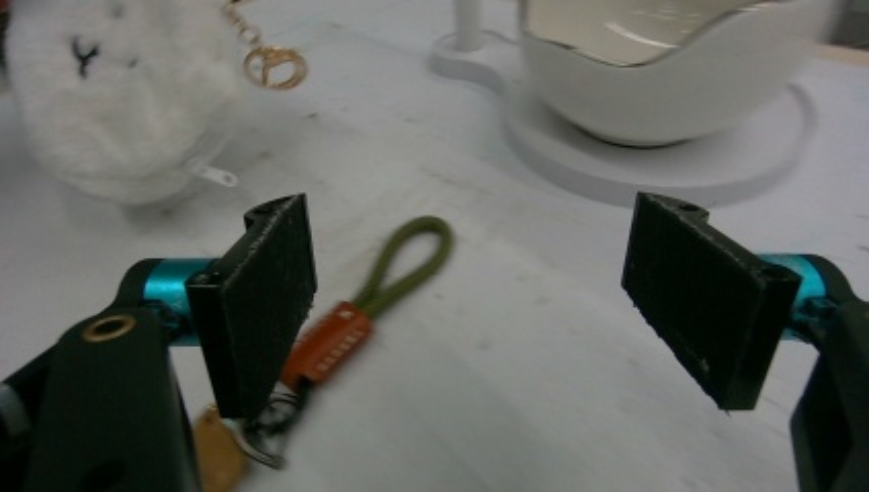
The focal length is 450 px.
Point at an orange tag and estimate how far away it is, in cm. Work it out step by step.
Pixel: (330, 343)
Edge pixels: (286, 385), (359, 312)
Size in the image = √((359 − 286)² + (385 − 312)²) = 103 px
Actual size ≈ 3.8 cm
Depth = focal length × actual size ÷ size in the image = 450 × 3.8 ÷ 103 = 16.6 cm
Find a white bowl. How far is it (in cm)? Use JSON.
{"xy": [652, 83], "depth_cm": 18.1}
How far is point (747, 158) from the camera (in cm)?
21.9
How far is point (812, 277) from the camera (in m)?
0.078
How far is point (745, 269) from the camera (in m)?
0.073
